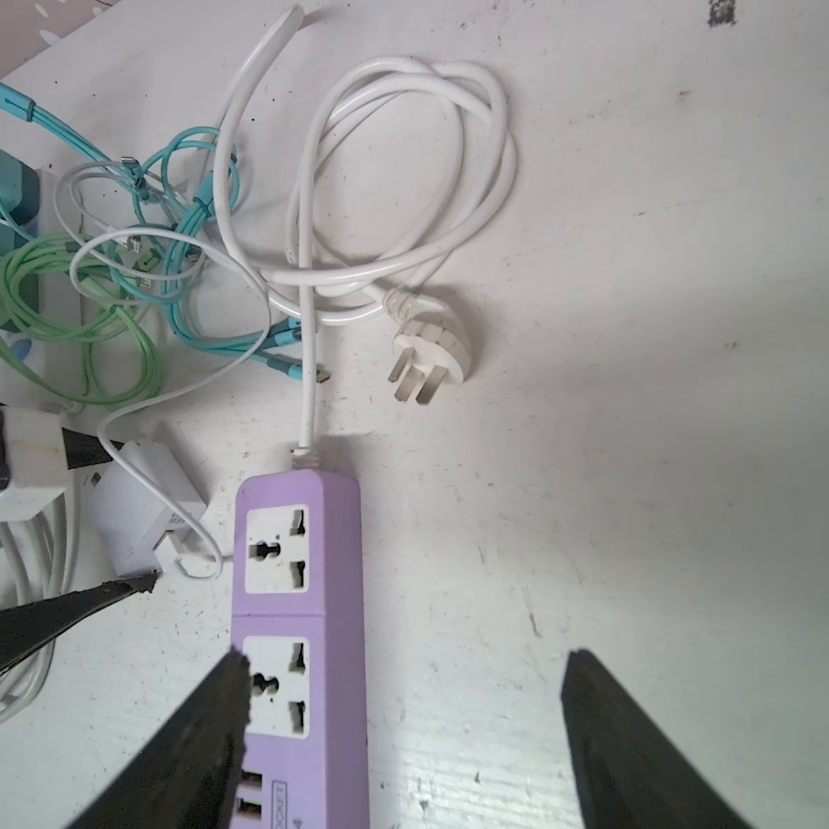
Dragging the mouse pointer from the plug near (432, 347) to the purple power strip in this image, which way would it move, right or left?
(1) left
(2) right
1
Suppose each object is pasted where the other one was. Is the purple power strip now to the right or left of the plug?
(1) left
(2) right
2
